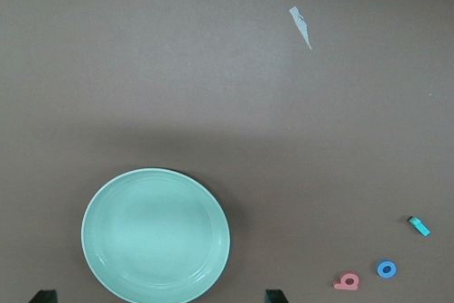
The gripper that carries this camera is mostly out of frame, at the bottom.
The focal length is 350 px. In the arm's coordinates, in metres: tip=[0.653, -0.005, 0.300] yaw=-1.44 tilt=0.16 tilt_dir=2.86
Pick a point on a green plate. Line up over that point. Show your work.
Green plate: pixel (156, 231)
Where the gripper would land: (191, 157)
Offset right in the picture ≈ -0.050 m
Offset up in the picture ≈ -0.102 m
Picture right, in the arm's axes = (cos(yaw), sin(yaw)) = (cos(-1.44), sin(-1.44)) = (0.130, -0.991)
Picture up, in the arm's axes = (-sin(yaw), cos(yaw)) = (0.991, 0.130)
Move = offset right · picture right + offset up · picture up = -0.050 · (0.130, -0.991) + (-0.102) · (0.991, 0.130) = (-0.108, 0.036) m
Goal = tip + move = (0.653, -0.005) + (-0.108, 0.036) = (0.545, 0.031) m
Length of the move = √((-0.108)² + 0.036²) = 0.114 m
Lined up before moving (within 0.02 m)? 0.114 ≥ 0.02, so no
